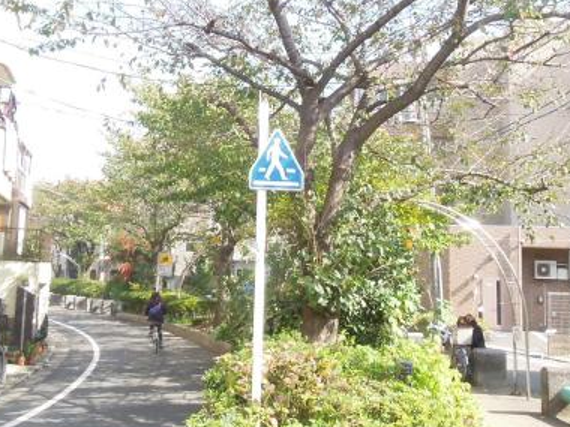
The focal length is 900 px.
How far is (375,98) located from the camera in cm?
1602

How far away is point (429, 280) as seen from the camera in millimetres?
34389

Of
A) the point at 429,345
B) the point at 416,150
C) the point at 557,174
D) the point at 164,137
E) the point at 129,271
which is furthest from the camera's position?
the point at 129,271

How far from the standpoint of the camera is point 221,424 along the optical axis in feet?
23.3

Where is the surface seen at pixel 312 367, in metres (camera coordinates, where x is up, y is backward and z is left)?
(-1.41, -8.47, -0.25)

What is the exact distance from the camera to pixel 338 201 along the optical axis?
494 inches

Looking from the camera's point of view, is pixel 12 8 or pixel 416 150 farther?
pixel 416 150

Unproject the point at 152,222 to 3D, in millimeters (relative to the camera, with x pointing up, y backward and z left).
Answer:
(-390, -41632, 6123)

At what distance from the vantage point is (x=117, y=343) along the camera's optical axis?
30.3 metres

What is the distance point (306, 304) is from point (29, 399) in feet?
20.8

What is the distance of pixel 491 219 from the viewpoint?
4042 centimetres

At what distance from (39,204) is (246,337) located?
47.7 m

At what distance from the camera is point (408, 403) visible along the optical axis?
26.0ft

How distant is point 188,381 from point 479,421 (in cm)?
1132

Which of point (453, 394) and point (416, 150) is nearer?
point (453, 394)

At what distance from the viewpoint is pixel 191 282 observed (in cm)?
4651

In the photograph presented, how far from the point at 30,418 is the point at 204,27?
6435 millimetres

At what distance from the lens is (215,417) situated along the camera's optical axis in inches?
303

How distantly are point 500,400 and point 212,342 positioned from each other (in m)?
12.1

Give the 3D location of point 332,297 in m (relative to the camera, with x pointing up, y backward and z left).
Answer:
(-1.14, -12.61, -0.65)

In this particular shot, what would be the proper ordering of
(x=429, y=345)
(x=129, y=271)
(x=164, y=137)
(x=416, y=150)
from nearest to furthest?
(x=429, y=345) < (x=416, y=150) < (x=164, y=137) < (x=129, y=271)

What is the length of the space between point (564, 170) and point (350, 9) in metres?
4.49

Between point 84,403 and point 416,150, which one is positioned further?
point 416,150
